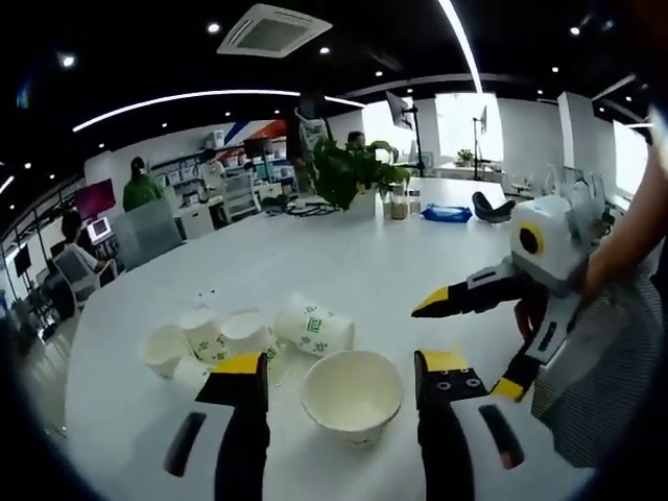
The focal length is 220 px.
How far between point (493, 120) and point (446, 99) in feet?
4.309

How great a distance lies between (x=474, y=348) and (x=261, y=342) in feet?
0.862

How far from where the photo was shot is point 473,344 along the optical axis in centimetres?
23.5

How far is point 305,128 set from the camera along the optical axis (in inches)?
59.93

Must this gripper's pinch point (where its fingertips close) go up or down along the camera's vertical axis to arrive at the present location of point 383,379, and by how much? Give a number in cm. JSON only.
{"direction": "down", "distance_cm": 4.8}

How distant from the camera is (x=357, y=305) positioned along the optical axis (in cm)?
35.9

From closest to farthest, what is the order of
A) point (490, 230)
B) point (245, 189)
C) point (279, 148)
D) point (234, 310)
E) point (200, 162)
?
point (234, 310), point (490, 230), point (245, 189), point (200, 162), point (279, 148)

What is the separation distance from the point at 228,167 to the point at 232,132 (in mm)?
1057

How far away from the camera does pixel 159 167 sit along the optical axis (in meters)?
3.221

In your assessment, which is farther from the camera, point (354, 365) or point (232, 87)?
point (232, 87)

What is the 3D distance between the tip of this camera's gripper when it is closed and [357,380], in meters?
0.063

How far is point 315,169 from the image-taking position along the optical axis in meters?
0.734

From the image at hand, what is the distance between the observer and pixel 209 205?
243.1 centimetres

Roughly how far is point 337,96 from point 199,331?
638.2 cm

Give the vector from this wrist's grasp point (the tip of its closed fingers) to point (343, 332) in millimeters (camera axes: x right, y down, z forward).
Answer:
(8, 45, 119)

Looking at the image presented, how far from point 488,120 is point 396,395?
592.3 cm

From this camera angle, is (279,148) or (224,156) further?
(279,148)

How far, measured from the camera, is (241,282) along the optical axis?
472 millimetres

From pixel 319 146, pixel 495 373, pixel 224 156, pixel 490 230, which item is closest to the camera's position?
pixel 495 373

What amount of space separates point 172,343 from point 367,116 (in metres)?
6.543

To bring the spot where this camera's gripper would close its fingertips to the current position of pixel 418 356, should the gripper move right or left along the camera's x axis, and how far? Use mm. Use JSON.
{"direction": "right", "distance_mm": 43}

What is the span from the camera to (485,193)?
105.4 cm

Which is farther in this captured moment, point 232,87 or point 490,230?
point 232,87

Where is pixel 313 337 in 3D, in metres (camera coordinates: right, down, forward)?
(-0.029, 0.101, 0.239)

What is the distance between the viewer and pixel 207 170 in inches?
131.09

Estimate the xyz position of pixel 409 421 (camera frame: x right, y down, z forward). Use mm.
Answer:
(71, 173, 165)

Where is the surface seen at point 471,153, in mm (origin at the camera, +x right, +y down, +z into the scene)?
(2473, -1792, 3317)
